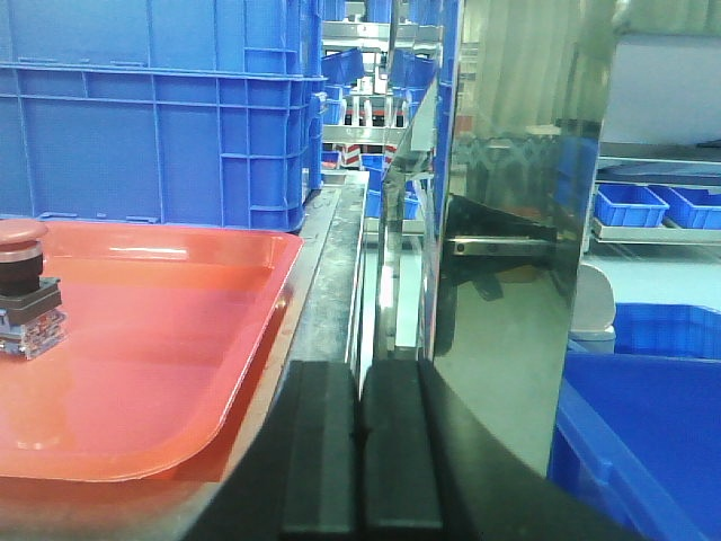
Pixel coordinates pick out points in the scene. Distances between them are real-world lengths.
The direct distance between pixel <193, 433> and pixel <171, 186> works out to 402 mm.
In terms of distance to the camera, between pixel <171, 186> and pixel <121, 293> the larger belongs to pixel <171, 186>.
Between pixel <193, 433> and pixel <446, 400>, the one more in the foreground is pixel <446, 400>.
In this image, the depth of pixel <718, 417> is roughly 443 mm.
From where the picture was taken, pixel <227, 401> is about 248 mm away.
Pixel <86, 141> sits 568 mm from the camera.
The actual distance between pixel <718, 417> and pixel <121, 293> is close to 473 mm.
